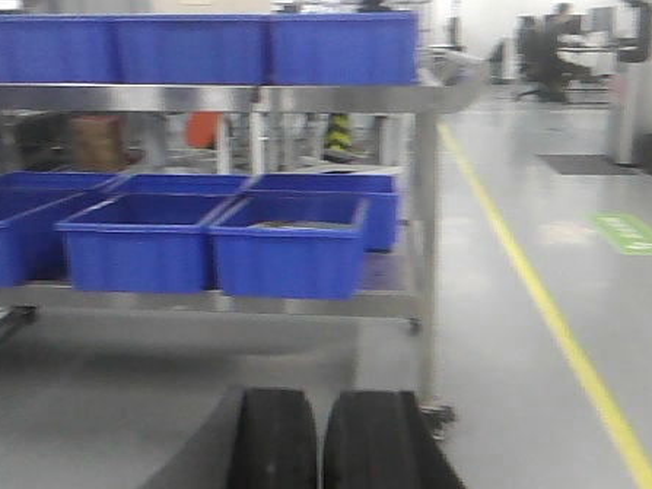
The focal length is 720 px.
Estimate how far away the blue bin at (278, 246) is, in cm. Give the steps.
Actual size ≈ 34.3 cm
Edge pixels: (215, 246), (362, 246)
Size in the image = 362 − 215 = 147 px
Depth = focal length × actual size ÷ size in the image = 720 × 34.3 ÷ 147 = 168.0 cm
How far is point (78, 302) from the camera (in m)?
1.801
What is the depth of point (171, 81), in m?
1.645
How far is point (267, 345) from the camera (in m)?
2.488
